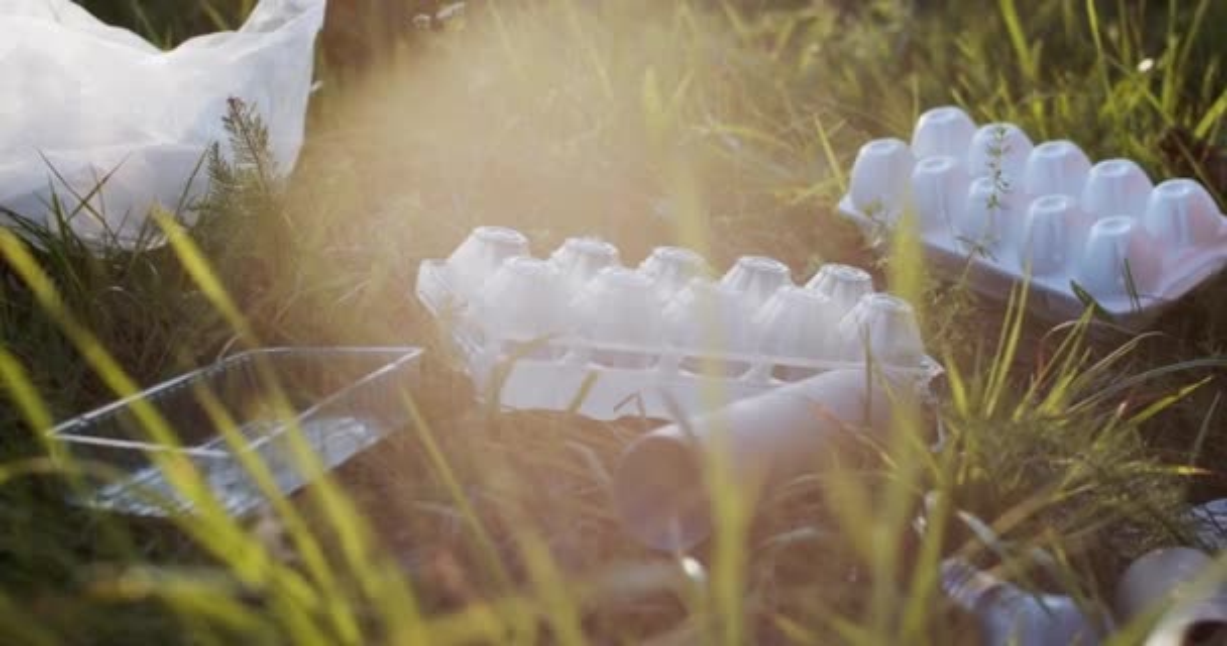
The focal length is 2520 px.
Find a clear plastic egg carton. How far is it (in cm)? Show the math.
Position in the image: (652, 328)
Edges: (426, 307), (919, 340)
Apparent span = √((919 - 426)² + (340 - 307)²) = 494 px
True span ≈ 23.5 cm
Depth = focal length × true span / apparent span = 2520 × 23.5 / 494 = 119.9 cm
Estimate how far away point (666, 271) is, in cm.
124.8
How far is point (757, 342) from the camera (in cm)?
120.6
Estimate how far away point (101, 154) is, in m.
1.294
